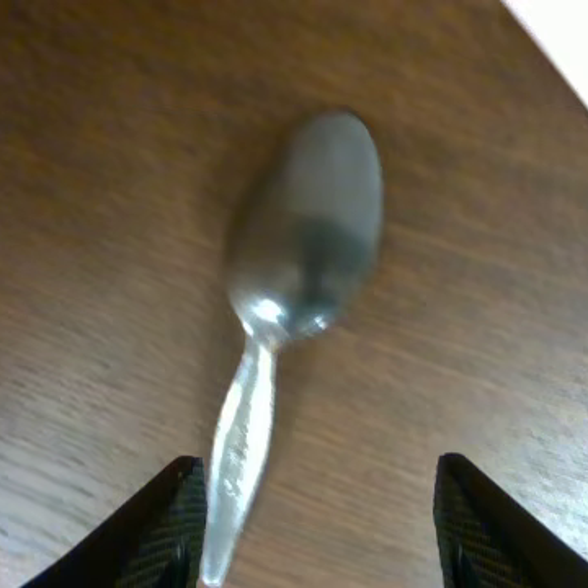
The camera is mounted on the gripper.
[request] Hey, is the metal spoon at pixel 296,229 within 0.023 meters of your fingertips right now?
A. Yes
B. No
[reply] B.
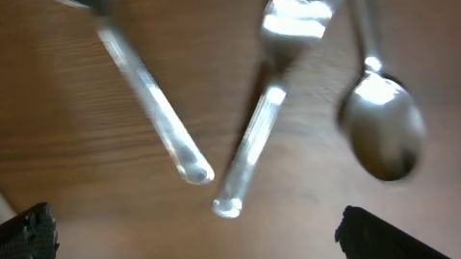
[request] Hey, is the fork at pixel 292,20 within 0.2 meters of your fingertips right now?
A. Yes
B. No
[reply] A.
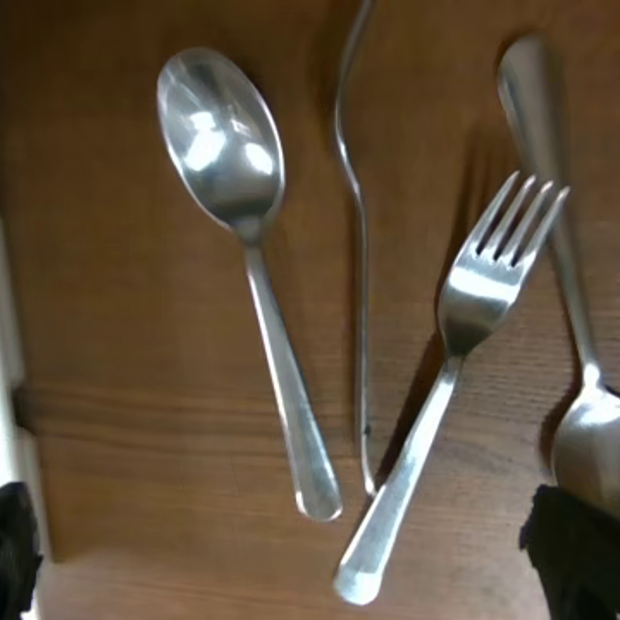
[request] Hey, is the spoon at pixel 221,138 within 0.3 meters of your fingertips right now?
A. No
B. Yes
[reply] B.
